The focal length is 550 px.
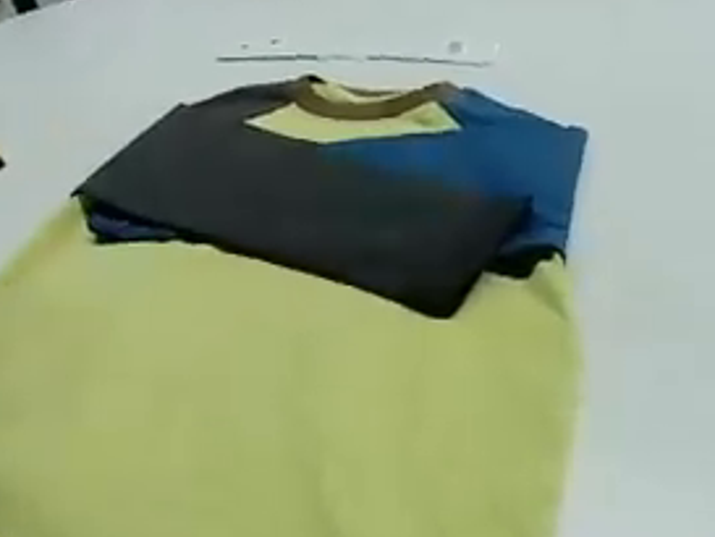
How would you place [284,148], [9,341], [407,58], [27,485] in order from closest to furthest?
1. [27,485]
2. [9,341]
3. [284,148]
4. [407,58]

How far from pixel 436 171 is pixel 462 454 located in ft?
0.61

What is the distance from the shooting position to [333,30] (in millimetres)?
584

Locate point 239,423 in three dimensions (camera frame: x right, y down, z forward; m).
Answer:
(-0.048, 0.064, 0.219)

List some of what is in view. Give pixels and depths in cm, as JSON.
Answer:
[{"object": "brown collar", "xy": [333, 108], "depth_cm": 40.9}]

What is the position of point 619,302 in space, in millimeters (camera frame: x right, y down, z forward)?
(125, 15, 243)

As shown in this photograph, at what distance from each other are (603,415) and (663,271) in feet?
0.32

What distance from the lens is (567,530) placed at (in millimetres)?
168

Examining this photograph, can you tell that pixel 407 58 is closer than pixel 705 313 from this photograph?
No

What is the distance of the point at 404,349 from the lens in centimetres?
23.8

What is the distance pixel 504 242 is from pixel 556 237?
0.088 feet

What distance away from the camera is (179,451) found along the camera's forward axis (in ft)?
0.69

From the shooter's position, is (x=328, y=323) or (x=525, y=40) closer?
(x=328, y=323)

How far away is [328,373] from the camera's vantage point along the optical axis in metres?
0.23

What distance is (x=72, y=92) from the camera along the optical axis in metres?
0.59

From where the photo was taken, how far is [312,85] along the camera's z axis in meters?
0.45

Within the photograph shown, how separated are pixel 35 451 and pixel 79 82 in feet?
1.83

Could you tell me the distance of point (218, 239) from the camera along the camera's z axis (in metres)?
0.31
